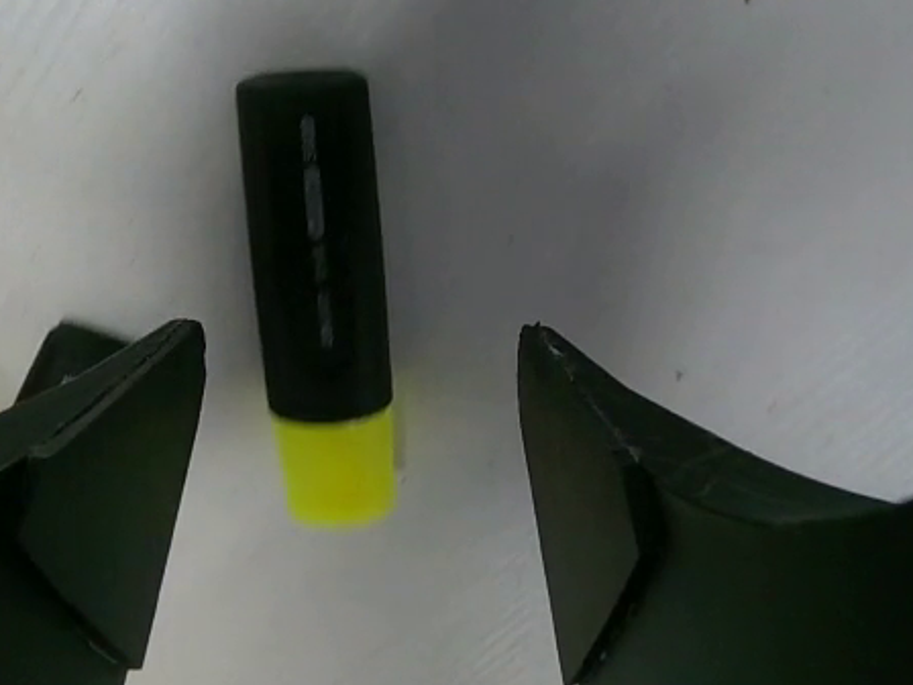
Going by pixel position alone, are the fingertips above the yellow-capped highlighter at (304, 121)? no
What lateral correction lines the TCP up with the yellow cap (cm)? left by 0.5 cm
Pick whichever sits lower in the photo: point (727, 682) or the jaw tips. point (727, 682)
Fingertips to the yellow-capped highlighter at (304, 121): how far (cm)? 4.1 cm
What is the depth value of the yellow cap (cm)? 18.0 cm
